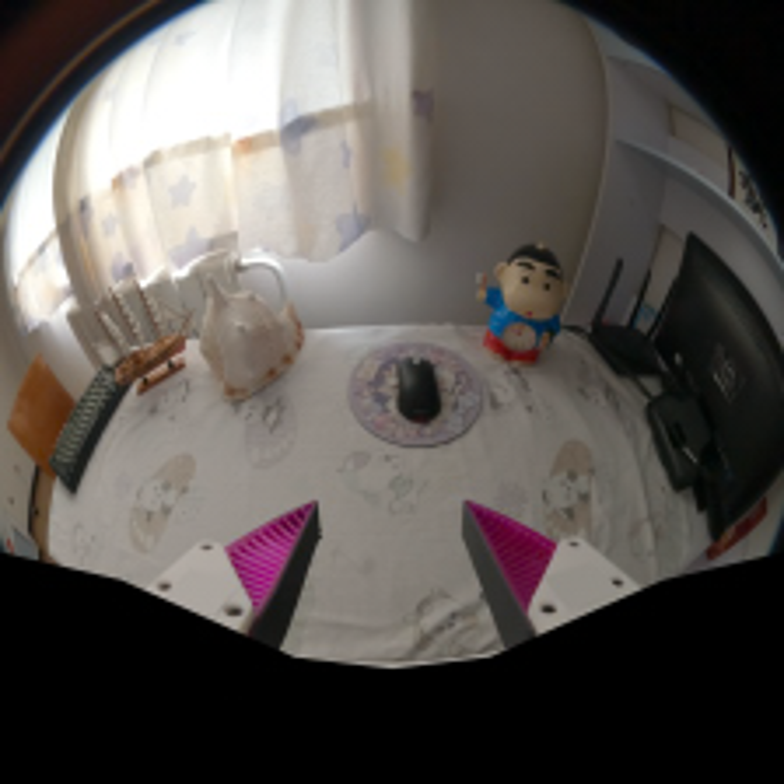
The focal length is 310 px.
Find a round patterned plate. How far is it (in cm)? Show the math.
Pixel: (372, 383)
Opposite edges: (351, 395), (481, 395)
Size in pixels = 481 − 351 = 130 px
Real size ≈ 21.7 cm
Depth = focal length × real size ÷ size in pixels = 310 × 21.7 ÷ 130 = 51.7 cm
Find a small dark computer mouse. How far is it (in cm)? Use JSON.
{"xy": [418, 393], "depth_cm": 46.9}
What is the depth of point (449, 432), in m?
0.46
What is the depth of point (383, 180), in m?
0.55
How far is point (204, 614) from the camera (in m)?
0.05
